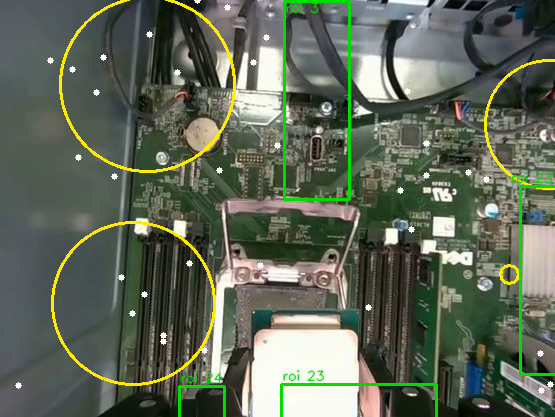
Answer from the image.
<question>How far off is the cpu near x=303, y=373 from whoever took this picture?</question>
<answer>15.0 cm.</answer>
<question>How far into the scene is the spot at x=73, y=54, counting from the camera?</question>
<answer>15.2 cm.</answer>
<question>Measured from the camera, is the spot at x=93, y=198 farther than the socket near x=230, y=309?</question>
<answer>No.</answer>
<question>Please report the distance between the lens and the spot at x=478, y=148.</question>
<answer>22.3 cm.</answer>
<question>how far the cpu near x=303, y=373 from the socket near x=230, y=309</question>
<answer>7.6 cm.</answer>
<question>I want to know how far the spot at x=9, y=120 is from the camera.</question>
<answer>11.6 cm.</answer>
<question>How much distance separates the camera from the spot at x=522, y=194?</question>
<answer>22.3 cm.</answer>
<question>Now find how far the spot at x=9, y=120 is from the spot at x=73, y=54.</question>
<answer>5.1 cm.</answer>
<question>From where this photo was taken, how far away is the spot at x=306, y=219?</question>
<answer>22.0 cm.</answer>
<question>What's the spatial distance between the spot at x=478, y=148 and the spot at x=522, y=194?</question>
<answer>3.9 cm.</answer>
